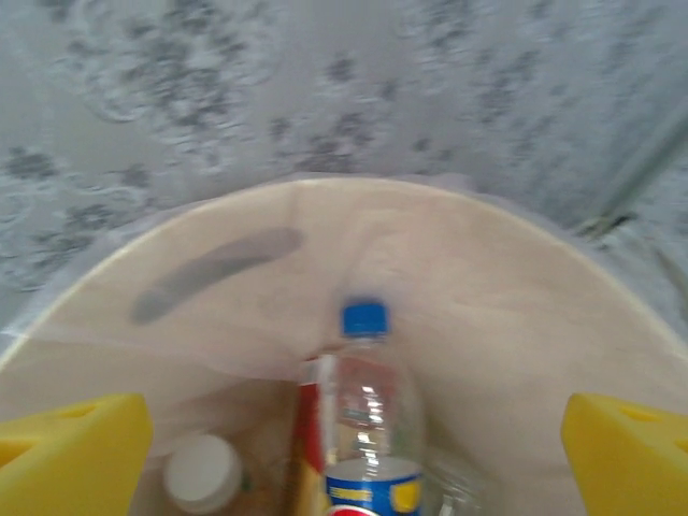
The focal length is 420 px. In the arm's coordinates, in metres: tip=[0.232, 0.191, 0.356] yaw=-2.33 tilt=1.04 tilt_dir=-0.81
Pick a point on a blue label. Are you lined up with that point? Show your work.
Blue label: pixel (395, 497)
Where the gripper would land if lowered straight down: (330, 491)
Error right in the image: about 0.034 m
Error up in the image: about -0.004 m
Image right, in the arm's axes = (cos(yaw), sin(yaw)) = (cos(-2.33), sin(-2.33)) = (-0.688, -0.725)
Image up, in the arm's axes = (-sin(yaw), cos(yaw)) = (0.725, -0.688)
Move = error right * image right + error up * image up = 0.034 * (-0.688, -0.725) + (-0.004) * (0.725, -0.688) = (-0.026, -0.022) m
Target = tip + move = (0.232, 0.191) + (-0.026, -0.022) = (0.206, 0.169) m
Length of the move = sqrt((-0.026)^2 + (-0.022)^2) = 0.034 m
Lined up (within 0.02 m)? 0.034 >= 0.02, so no
